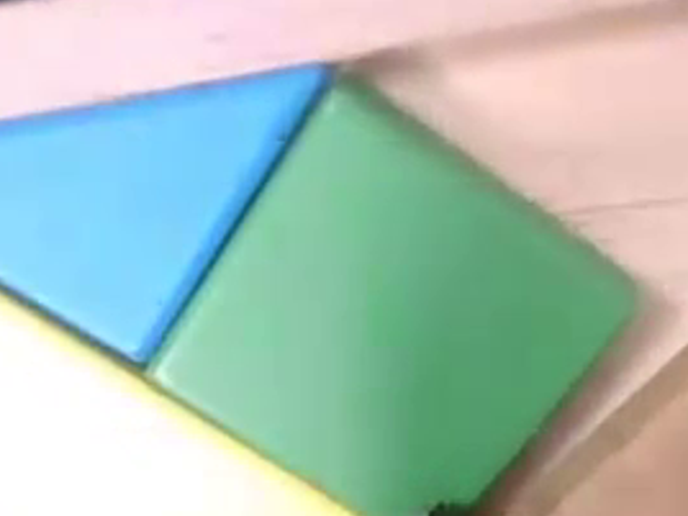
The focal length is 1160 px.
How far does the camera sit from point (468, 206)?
10.9 centimetres

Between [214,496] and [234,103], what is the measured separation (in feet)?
0.134

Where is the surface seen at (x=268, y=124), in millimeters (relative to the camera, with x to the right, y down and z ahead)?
(-7, -12, 109)

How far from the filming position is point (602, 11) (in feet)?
0.340

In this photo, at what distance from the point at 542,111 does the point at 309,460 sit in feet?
0.138

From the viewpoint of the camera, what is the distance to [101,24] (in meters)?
0.109

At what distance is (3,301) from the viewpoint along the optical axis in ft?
0.388

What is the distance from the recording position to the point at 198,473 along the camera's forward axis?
0.122m

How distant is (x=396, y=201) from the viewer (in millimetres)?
110

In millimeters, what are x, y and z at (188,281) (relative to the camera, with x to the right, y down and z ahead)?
(-15, 2, 115)

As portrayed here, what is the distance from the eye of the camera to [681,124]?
108 mm

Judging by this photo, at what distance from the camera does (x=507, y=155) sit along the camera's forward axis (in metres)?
0.111

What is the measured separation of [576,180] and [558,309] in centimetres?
1.2

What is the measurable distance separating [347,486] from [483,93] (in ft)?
0.137

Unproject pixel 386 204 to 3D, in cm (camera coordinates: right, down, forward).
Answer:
(0.4, -0.5, 11.0)

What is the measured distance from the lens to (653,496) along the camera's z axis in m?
0.103

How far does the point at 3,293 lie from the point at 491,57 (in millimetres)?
52
